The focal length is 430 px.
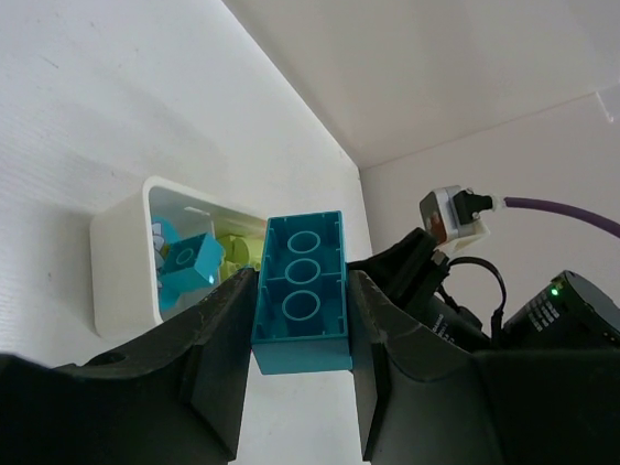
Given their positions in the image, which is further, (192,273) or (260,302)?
(192,273)

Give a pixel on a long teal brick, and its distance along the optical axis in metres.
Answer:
(301, 281), 0.158 metres

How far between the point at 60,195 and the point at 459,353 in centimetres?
27.4

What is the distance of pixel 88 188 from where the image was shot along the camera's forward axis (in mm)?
295

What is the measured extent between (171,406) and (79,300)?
0.779 feet

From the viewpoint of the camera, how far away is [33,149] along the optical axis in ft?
0.875

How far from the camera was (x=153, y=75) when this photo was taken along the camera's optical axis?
0.392 meters

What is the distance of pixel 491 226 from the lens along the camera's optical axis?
85.0cm

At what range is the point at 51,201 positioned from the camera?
0.268m

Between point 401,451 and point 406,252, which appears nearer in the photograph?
point 401,451

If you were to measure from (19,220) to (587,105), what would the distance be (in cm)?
96.1

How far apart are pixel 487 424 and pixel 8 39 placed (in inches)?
13.36

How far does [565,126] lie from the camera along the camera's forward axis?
0.843 m

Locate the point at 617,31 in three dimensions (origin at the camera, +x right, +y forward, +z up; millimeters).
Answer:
(513, 693, 336)

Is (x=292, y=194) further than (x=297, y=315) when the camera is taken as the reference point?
Yes

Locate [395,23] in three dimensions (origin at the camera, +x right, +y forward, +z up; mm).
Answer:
(131, 648, 318)

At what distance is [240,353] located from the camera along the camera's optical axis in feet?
0.381

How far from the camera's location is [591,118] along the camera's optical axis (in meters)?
0.824
